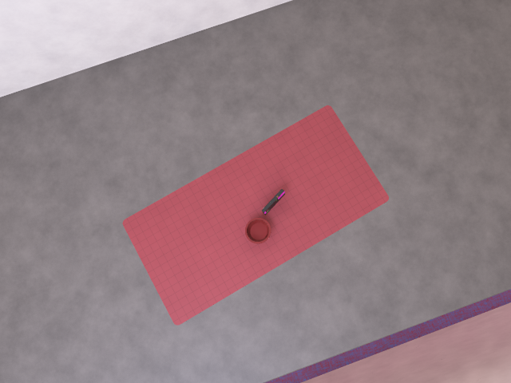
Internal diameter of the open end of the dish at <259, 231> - 54 mm
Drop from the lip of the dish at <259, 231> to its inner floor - 17 mm
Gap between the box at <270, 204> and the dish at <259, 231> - 12 mm
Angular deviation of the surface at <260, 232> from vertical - 90°
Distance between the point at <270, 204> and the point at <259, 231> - 76 mm
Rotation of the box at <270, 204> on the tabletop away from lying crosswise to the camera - 47°
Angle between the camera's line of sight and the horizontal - 77°
